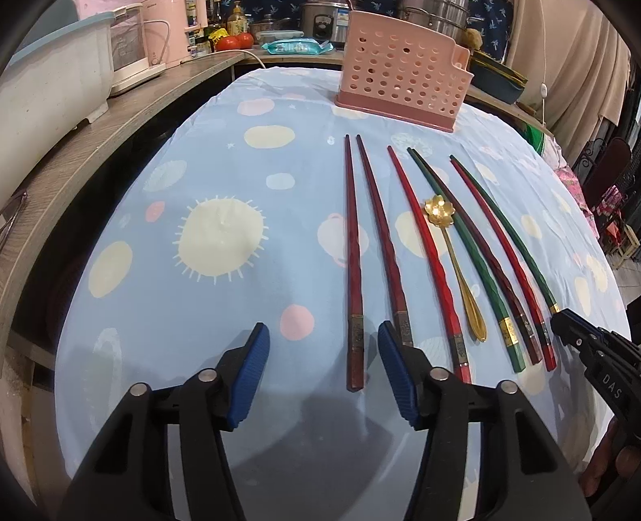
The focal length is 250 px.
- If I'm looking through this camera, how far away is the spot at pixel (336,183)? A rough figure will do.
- 0.20 m
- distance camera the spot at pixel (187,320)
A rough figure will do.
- 0.12 m
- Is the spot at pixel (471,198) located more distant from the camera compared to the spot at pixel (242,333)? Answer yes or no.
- Yes
